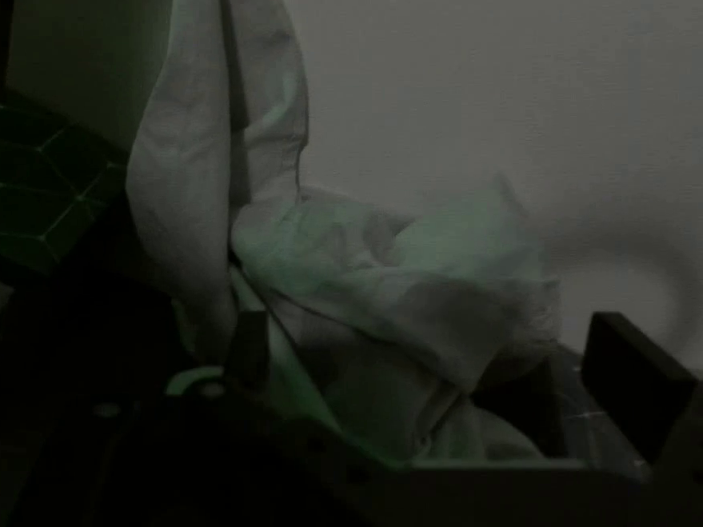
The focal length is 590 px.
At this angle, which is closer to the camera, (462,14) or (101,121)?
(462,14)

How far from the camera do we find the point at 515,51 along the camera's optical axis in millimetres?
327

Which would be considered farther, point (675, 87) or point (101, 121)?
point (101, 121)

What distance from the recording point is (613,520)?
86mm

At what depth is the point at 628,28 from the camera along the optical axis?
0.31 meters

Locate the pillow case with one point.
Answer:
(388, 280)

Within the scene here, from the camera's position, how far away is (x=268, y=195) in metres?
0.37

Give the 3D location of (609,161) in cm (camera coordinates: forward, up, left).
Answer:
(35.9, 6.0, -15.2)

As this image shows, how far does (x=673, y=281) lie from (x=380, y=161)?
0.710 feet

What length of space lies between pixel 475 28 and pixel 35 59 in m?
0.27

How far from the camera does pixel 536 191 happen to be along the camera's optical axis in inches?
14.74

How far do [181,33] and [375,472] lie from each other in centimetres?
26.4

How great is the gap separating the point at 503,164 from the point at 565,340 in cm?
15.9

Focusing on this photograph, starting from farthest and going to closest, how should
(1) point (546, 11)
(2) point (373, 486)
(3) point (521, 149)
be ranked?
(3) point (521, 149)
(1) point (546, 11)
(2) point (373, 486)

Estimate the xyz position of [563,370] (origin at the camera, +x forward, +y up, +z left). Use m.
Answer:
(0.429, -0.077, -0.150)

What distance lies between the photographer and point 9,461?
1.117 feet

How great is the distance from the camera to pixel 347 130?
0.37 meters

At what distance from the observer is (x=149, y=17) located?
0.34 m
